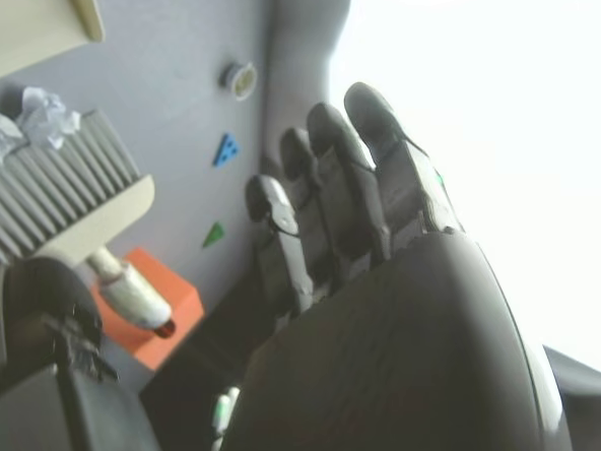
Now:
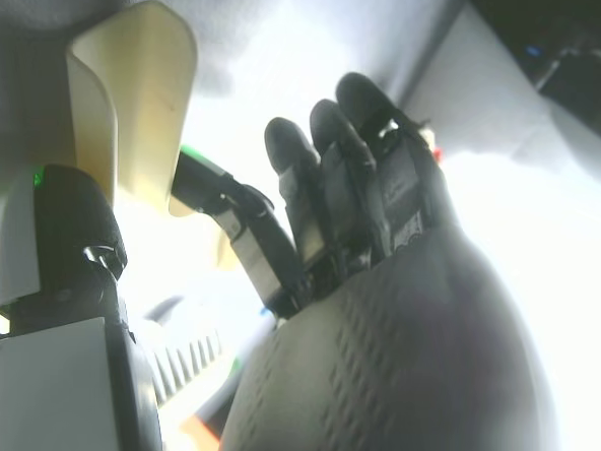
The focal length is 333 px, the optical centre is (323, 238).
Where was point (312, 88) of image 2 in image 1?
out of view
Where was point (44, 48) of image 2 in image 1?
out of view
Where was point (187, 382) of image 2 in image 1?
[99, 202]
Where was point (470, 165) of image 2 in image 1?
out of view
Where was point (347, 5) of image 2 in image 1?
out of view
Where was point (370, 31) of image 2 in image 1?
out of view
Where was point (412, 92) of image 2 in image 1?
out of view
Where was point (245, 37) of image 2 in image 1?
out of view
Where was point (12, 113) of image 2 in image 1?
out of view
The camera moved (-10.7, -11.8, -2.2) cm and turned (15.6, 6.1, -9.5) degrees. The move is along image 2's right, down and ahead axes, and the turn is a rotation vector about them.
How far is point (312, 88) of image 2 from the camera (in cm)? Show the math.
Same point in image 1: out of view, so can't triangulate
Depth ≈ 21.4 cm
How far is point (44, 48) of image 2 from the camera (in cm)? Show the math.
Same point in image 1: out of view, so can't triangulate
Depth ≈ 8.7 cm
